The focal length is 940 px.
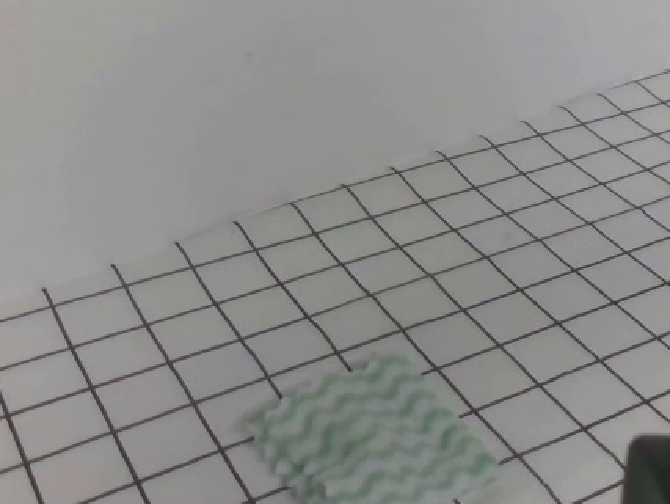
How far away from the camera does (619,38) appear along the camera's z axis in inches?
33.18

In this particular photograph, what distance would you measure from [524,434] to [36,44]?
348 millimetres

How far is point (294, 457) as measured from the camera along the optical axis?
0.518 metres

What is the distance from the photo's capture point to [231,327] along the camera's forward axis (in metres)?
0.602

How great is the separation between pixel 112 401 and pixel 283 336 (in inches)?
4.45

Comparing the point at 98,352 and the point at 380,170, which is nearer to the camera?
the point at 98,352

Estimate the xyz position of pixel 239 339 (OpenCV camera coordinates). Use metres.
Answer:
(-0.060, 0.055, 0.593)

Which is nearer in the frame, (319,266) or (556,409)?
(556,409)

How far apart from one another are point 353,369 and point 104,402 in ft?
0.486

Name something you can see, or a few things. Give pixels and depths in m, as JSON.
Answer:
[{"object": "towel", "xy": [371, 445], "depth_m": 0.525}]

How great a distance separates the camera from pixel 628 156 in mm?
785

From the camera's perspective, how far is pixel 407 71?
2.331 feet

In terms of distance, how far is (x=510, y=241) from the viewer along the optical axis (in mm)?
686

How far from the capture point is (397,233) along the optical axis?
0.691m

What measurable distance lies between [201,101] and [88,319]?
15.8 centimetres

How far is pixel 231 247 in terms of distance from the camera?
2.199 feet

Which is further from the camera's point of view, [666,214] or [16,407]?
[666,214]

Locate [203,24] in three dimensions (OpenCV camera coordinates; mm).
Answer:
(-80, -139, 580)
